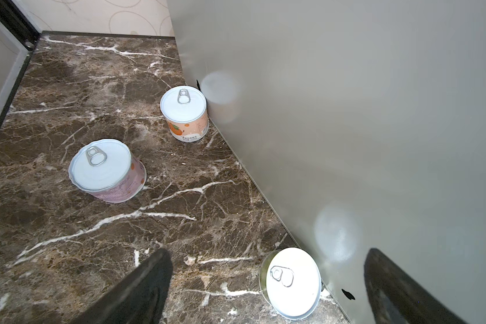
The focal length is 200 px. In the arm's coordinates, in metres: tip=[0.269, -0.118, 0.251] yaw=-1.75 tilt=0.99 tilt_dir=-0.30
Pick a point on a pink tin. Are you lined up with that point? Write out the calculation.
Pink tin: at (106, 172)
Spot straight below the gripper: (237, 266)
Offset right in the picture ≈ -0.193 m
Offset up in the picture ≈ 0.109 m
Picture right, in the arm's axes = (cos(yaw), sin(yaw)) = (cos(-1.75), sin(-1.75)) = (-0.178, -0.984)
Picture up, in the arm's axes = (-sin(yaw), cos(yaw)) = (0.984, -0.178)
Move = offset right × picture right + offset up × picture up = -0.193 × (-0.178, -0.984) + 0.109 × (0.984, -0.178) = (0.142, 0.171) m
New position = tip + move = (0.269, -0.118) + (0.142, 0.171) = (0.411, 0.053) m
Length of the move = √(0.142² + 0.171²) = 0.222 m
Lined up (within 0.02 m)? 0.222 ≥ 0.02, so no
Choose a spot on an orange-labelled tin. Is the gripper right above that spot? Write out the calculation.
Orange-labelled tin: at (184, 111)
Spot straight below the gripper: (237, 266)
Offset right in the picture ≈ -0.108 m
Offset up in the picture ≈ 0.218 m
Picture right, in the arm's axes = (cos(yaw), sin(yaw)) = (cos(-1.75), sin(-1.75)) = (-0.178, -0.984)
Picture up, in the arm's axes = (-sin(yaw), cos(yaw)) = (0.984, -0.178)
Move = offset right × picture right + offset up × picture up = -0.108 × (-0.178, -0.984) + 0.218 × (0.984, -0.178) = (0.234, 0.067) m
New position = tip + move = (0.269, -0.118) + (0.234, 0.067) = (0.503, -0.051) m
Length of the move = √(0.234² + 0.067²) = 0.243 m
Lined up (within 0.02 m)? 0.243 ≥ 0.02, so no
